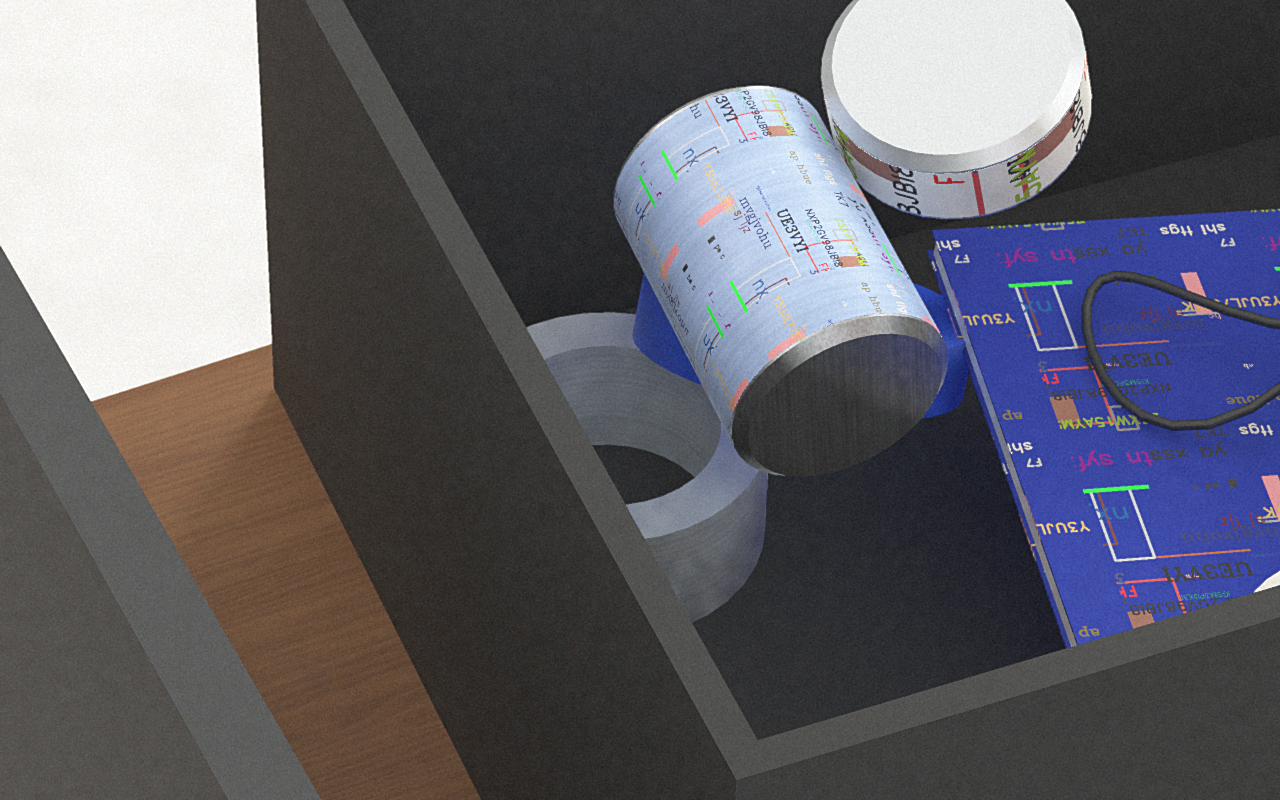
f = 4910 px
- Estimate the true distance between pixel (1040,514) and pixel (919,382). Report lengths in meters. Digits only.
= 0.07
- What's the spatial distance between pixel (563,651) and the can at pixel (779,282) in meters? Digits only.
= 0.15
- How far away from the viewer does the can at pixel (779,282) sit in meters? Digits only.
= 1.53
- Please report the distance between the lens and pixel (919,382). Report lengths in meters. Digits only.
= 1.55
- distance camera pixel (1178,54)
Report lengths in meters. Digits only.
= 1.78
- Tell me which of pixel (563,651) and pixel (521,309) sits nearer to the lens.
= pixel (563,651)
- What is the depth value of pixel (1040,514) in meters? Digits only.
= 1.58
